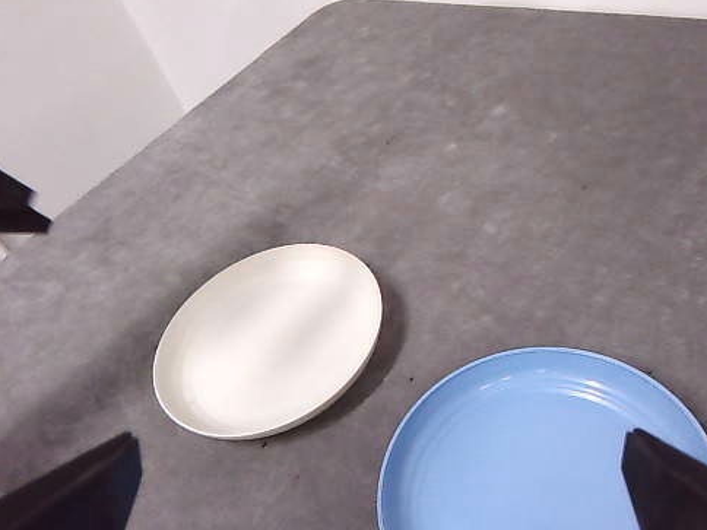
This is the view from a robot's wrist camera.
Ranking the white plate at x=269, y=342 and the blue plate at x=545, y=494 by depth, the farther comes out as the white plate.
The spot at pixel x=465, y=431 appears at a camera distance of 44 centimetres.
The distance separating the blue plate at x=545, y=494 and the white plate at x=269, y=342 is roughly 26 centimetres.
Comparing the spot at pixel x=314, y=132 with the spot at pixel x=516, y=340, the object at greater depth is the spot at pixel x=314, y=132.
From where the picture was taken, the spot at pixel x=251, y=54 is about 130 centimetres away.
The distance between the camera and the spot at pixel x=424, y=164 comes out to 68 centimetres.
